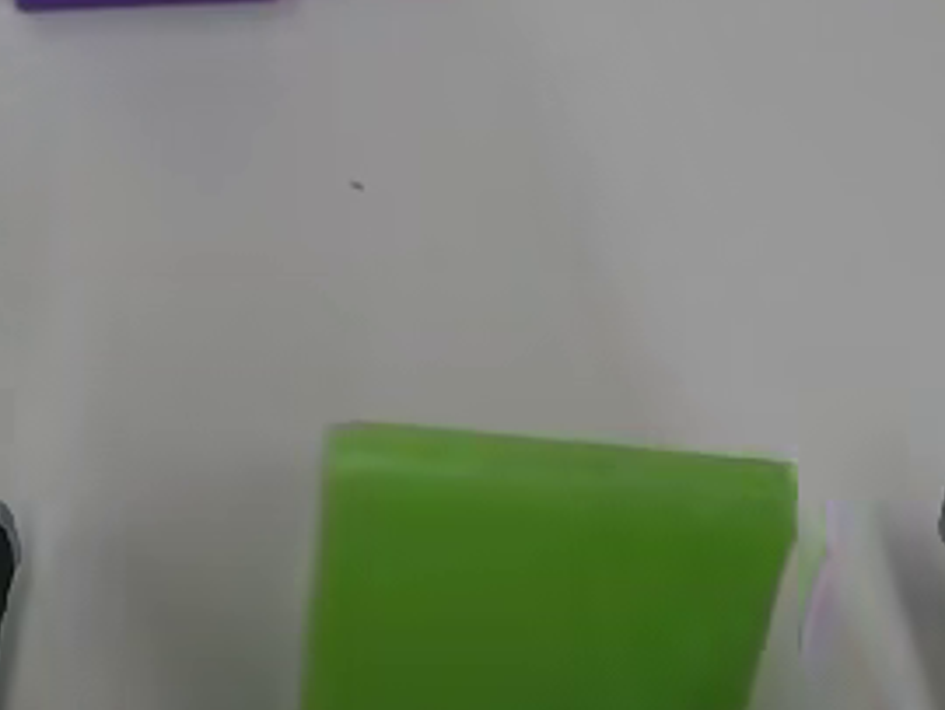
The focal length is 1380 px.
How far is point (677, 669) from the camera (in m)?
0.090
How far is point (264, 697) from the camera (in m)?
0.107
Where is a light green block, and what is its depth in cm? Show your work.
Location: (540, 617)
Edges: (308, 635), (750, 681)
Size in the image = sqrt((750 - 308)^2 + (681 - 635)^2) = 444 px
Physical size ≈ 2.9 cm
Depth = focal length * physical size / size in the image = 1380 * 2.9 / 444 = 9.0 cm
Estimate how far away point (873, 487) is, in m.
0.123
